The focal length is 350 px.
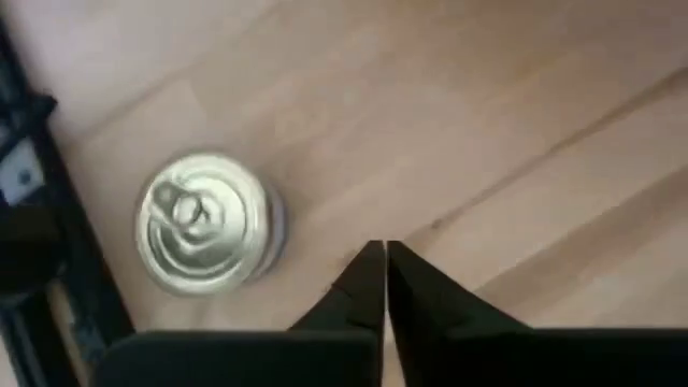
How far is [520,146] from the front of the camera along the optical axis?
22.0 centimetres

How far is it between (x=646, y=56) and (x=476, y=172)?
0.125 meters

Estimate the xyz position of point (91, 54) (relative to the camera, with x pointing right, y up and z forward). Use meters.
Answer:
(-0.224, 0.126, 0.302)

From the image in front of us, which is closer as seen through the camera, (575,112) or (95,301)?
(575,112)

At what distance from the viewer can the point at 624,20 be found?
0.716 ft

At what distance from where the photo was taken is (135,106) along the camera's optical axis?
286 mm

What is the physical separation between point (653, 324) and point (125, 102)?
40.0 centimetres

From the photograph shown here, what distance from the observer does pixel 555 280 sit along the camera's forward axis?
207 mm

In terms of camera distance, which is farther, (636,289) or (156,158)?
(156,158)

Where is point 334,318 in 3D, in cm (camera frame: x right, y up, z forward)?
(-0.2, -2.1, 6.0)

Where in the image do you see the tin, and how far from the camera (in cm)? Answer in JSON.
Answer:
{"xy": [204, 224], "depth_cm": 22.0}

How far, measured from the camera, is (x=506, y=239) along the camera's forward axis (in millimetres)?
216

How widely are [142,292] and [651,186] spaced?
348mm

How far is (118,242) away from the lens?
270 mm

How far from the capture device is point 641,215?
0.202 metres

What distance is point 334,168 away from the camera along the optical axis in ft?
0.800

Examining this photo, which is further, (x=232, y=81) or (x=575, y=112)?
(x=232, y=81)

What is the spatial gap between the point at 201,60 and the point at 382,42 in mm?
145
